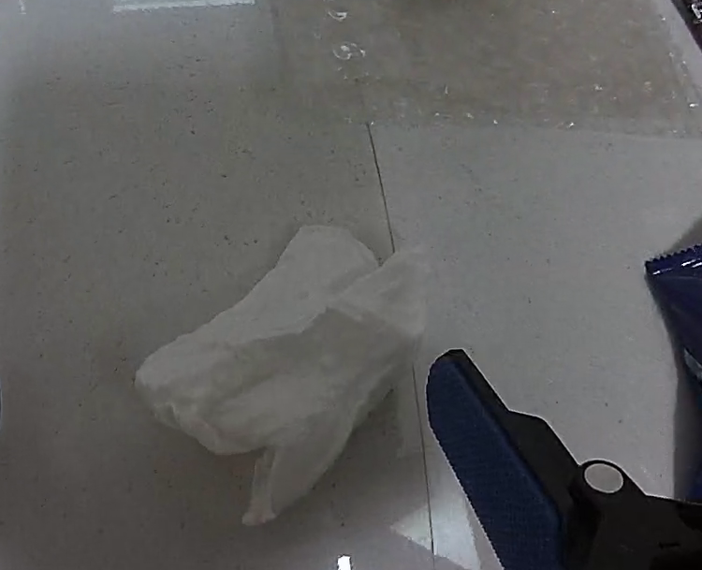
[request] How far do you reckon the surface at (455, 93) is from the surface at (223, 454) in centimeters? Roughly is fine. Just the number.
[reply] 12
[request] I want the depth gap: how far behind the surface at (223, 454) is the surface at (590, 241) in centimeters? Roughly is fine. Just the number.
[reply] 4
[request] Does the surface at (592, 210) lie beyond 7 cm of the camera?
[reply] yes
[request] Compute the depth of the surface at (162, 43) in camera coordinates. Measure in centimeters. Roughly is fine. Just the number.
[reply] 14
[request] If I'm looking through this camera, how far away is the surface at (455, 93) in centimeters? Roughly is fine. Just the number.
[reply] 16
[request] What is the distance between the camera and the surface at (394, 129) in centimeters? Roughly is fine. Just the number.
[reply] 16
[request] Camera distance of the surface at (412, 211) in centimeters? Roughly is fine. Just the number.
[reply] 15
